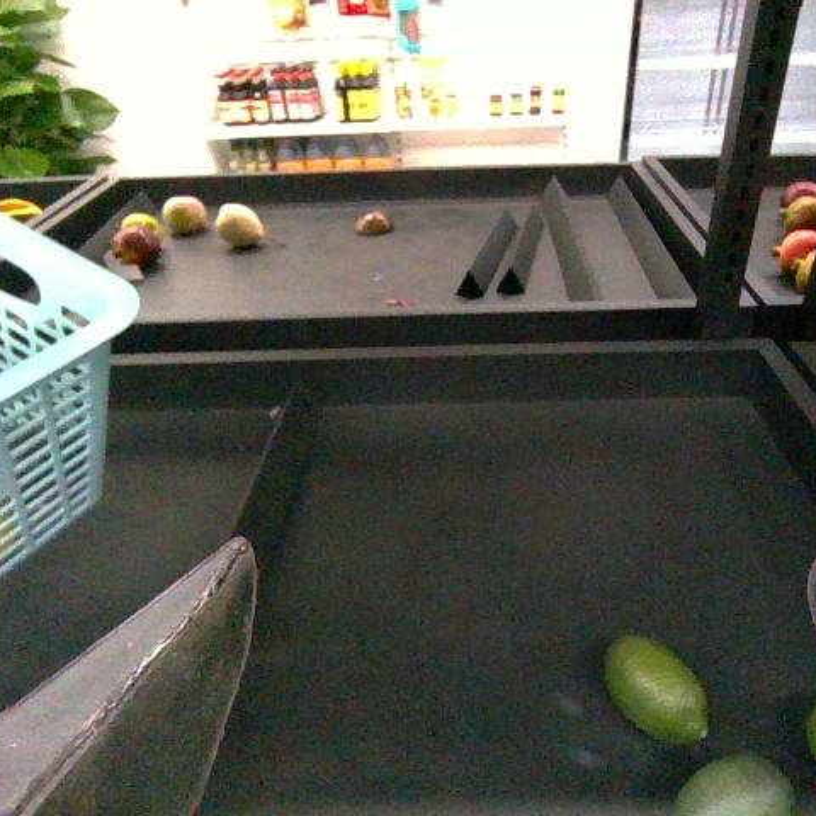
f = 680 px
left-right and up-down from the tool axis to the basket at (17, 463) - 0.28 m to the left; 0.15 m down.
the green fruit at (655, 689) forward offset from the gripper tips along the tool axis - 0.24 m.
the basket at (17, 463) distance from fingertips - 0.41 m.
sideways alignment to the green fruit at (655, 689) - 0.12 m to the right.
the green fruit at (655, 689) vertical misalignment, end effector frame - 0.34 m down.
